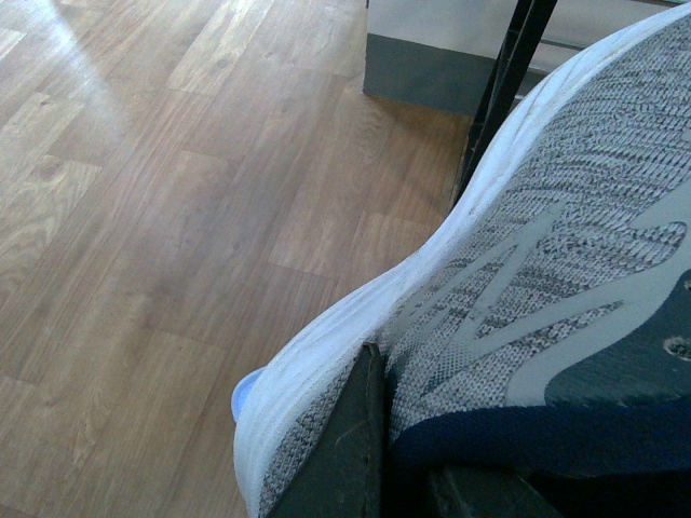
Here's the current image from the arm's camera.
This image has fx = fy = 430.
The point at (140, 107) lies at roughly 84 centimetres from the camera.
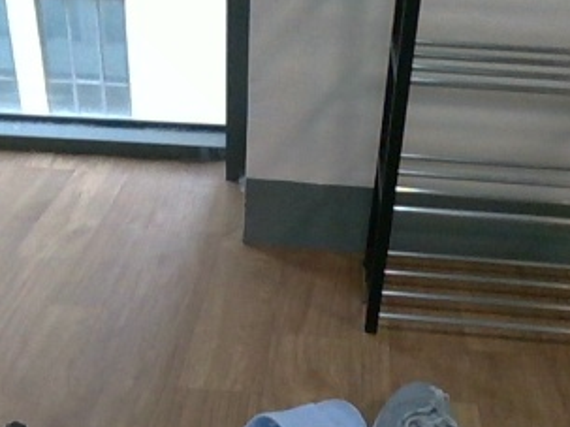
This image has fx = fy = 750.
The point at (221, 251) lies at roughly 118 centimetres from the camera.
